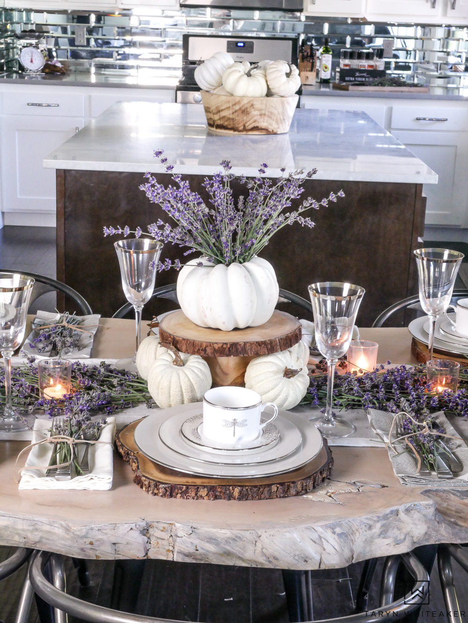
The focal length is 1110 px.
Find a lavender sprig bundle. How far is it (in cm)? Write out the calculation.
Pixel: (225, 213)
Edges: (104, 228), (343, 196)
Apparent span = sqrt((343 - 104)^2 + (228 - 196)^2) = 241 px
Physical span ≈ 39.9 cm
Depth = focal length * physical span / apparent span = 1110 * 39.9 / 241 = 183.8 cm
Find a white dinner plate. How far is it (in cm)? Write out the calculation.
Pixel: (215, 469)
Edges: (135, 440), (318, 453)
Apparent span = sqrt((318 - 135)^2 + (453 - 440)^2) = 183 px
Physical span ≈ 27.1 cm
Depth = focal length * physical span / apparent span = 1110 * 27.1 / 183 = 164.4 cm
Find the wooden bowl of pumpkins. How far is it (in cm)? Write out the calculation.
Pixel: (248, 94)
Edges: (198, 85), (296, 103)
Apparent span = sqrt((296 - 198)^2 + (103 - 85)^2) = 100 px
Physical span ≈ 32.3 cm
Depth = focal length * physical span / apparent span = 1110 * 32.3 / 100 = 358.5 cm
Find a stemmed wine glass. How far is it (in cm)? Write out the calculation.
Pixel: (333, 339)
Edges: (332, 435), (334, 281)
Apparent span = sqrt((334 - 332)^2 + (435 - 281)^2) = 154 px
Physical span ≈ 24.6 cm
Depth = focal length * physical span / apparent span = 1110 * 24.6 / 154 = 177.3 cm
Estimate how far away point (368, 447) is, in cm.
176.6
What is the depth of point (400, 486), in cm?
165.1
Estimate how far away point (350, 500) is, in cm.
161.1
